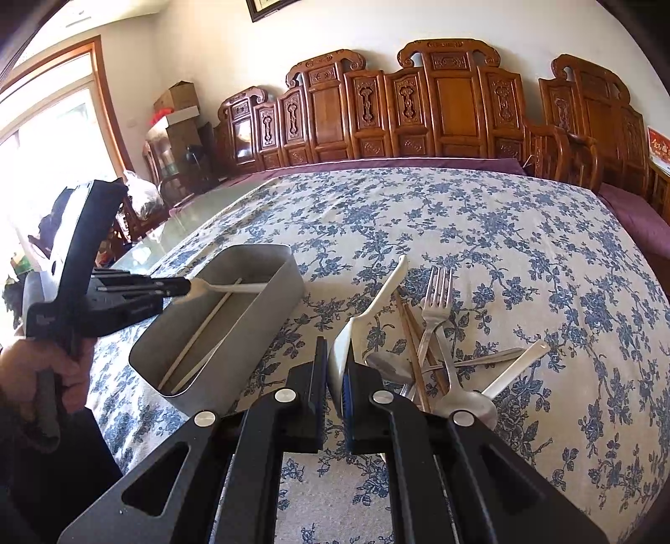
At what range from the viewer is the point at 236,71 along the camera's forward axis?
1289mm

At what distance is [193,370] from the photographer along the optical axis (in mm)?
235

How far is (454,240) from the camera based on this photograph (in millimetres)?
320

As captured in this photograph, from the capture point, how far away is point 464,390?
0.553ft

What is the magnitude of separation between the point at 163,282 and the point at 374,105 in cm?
132.4

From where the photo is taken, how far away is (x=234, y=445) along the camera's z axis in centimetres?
6.5

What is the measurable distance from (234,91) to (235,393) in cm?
203.4

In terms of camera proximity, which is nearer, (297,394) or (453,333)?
(297,394)

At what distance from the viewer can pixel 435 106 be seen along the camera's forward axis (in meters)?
0.951

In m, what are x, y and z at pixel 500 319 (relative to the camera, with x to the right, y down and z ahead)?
(0.159, 0.035, 0.208)

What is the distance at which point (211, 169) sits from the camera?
1.720 m

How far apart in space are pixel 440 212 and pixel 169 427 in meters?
0.470

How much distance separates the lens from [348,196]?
518mm

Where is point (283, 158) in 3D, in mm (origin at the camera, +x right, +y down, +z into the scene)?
(-319, -792, 1496)

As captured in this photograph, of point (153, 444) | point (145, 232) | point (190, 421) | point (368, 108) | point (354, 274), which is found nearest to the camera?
point (190, 421)

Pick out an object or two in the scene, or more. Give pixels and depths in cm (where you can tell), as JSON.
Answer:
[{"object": "steel fork", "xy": [436, 306], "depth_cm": 23.5}, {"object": "tray", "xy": [260, 301], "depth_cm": 22.9}, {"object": "white ceramic spoon", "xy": [385, 293]}]

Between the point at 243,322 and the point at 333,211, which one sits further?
the point at 333,211

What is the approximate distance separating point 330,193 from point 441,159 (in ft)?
2.416
